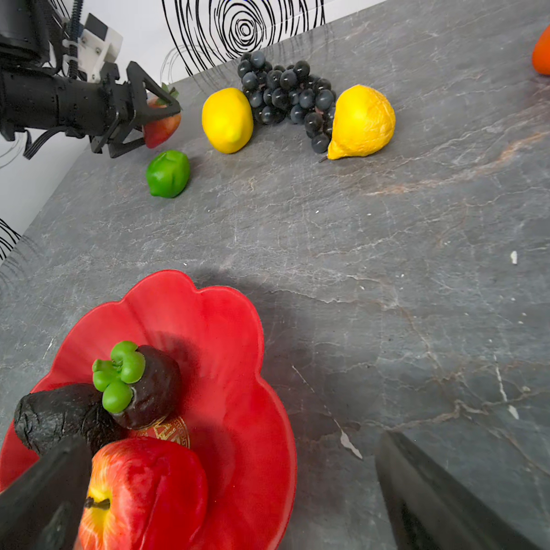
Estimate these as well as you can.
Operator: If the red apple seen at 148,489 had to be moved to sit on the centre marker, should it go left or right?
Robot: right
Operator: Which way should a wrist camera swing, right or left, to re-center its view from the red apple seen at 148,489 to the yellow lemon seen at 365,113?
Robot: right
